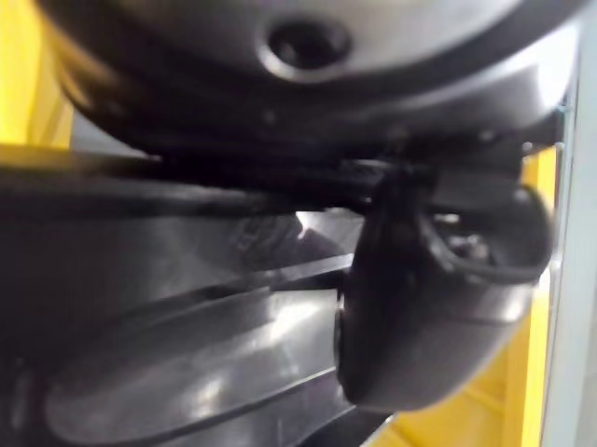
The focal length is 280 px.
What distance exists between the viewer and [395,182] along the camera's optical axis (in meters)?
0.058

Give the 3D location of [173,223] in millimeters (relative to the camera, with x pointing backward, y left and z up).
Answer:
(-61, 30, 3)

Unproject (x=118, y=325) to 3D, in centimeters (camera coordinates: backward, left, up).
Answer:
(-6.4, 4.4, -2.0)

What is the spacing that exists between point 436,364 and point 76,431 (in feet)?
0.282

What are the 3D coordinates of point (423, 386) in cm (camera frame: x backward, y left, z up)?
(-6.7, -2.7, -3.6)

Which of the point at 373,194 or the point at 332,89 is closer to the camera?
the point at 332,89

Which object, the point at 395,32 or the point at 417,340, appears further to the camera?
the point at 417,340

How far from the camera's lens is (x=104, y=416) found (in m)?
0.069

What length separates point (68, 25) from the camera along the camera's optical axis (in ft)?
0.135

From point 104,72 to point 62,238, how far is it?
3.0 cm

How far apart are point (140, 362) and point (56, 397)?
0.055 ft

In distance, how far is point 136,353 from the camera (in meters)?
0.069

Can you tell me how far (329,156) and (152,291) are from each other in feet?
0.165

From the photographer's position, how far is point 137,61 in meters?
0.044

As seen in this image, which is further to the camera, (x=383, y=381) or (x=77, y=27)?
(x=383, y=381)

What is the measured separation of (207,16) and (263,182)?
32 millimetres

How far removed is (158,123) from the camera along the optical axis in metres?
0.053

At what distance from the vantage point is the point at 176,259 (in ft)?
0.213

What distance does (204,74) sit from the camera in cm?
4.4

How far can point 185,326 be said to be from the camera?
7.5 centimetres

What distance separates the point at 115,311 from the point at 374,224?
0.061 meters
